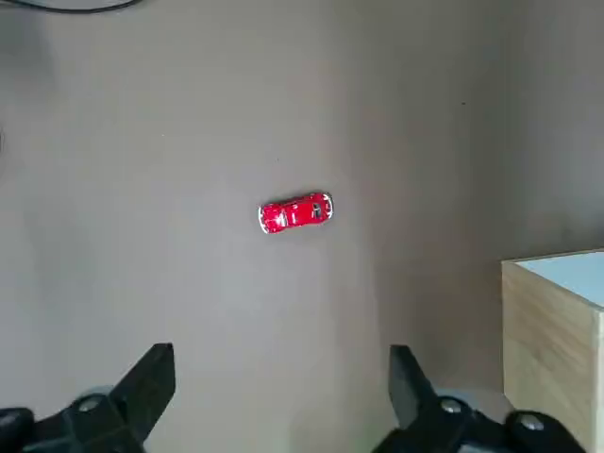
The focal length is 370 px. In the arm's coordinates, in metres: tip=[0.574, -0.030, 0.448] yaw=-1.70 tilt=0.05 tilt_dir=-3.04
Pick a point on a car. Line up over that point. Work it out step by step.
Car: at (313, 208)
Going straight down, the gripper lands at: (299, 216)
Error right in the image ≈ 0.023 m
Error up in the image ≈ 0.013 m
Image right, in the arm's axes = (cos(yaw), sin(yaw)) = (cos(-1.70), sin(-1.70)) = (-0.129, -0.992)
Image up, in the arm's axes = (-sin(yaw), cos(yaw)) = (0.992, -0.129)
Move = error right * image right + error up * image up = 0.023 * (-0.129, -0.992) + 0.013 * (0.992, -0.129) = (0.010, -0.024) m
Goal = tip + move = (0.574, -0.030) + (0.010, -0.024) = (0.584, -0.054) m
Distance to move = sqrt(0.010^2 + (-0.024)^2) = 0.026 m
Already lined up (within 0.02 m)? 0.026 >= 0.02, so no
